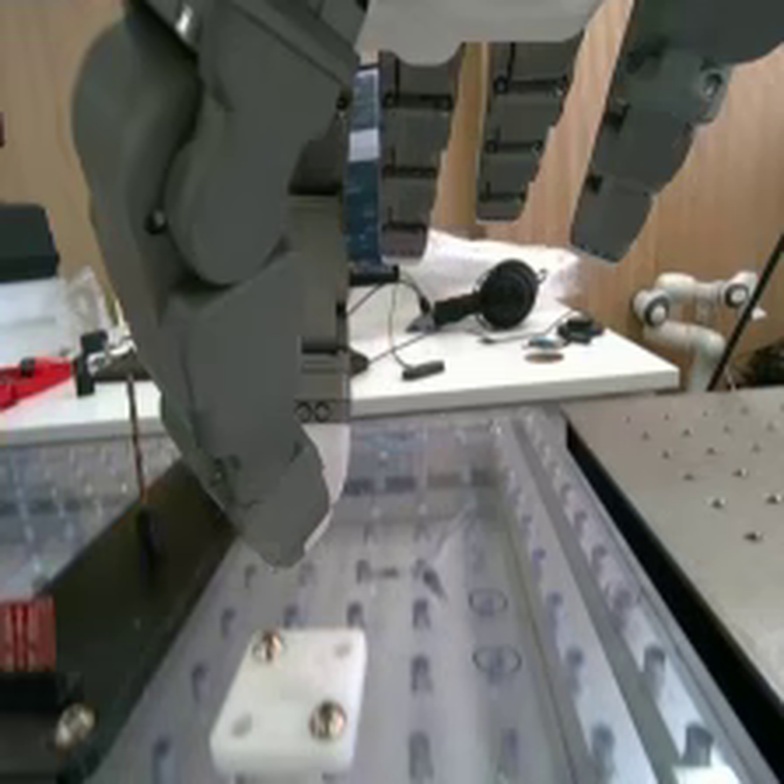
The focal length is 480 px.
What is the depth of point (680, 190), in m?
2.29
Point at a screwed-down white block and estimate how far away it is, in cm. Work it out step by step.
Position in the image: (292, 705)
Endpoints: (225, 703), (362, 703)
Size in pixels = 362 − 225 = 137 px
Actual size ≈ 3.9 cm
Depth = focal length × actual size ÷ size in pixels = 480 × 3.9 ÷ 137 = 13.7 cm
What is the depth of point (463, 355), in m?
0.77
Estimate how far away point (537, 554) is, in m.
0.20
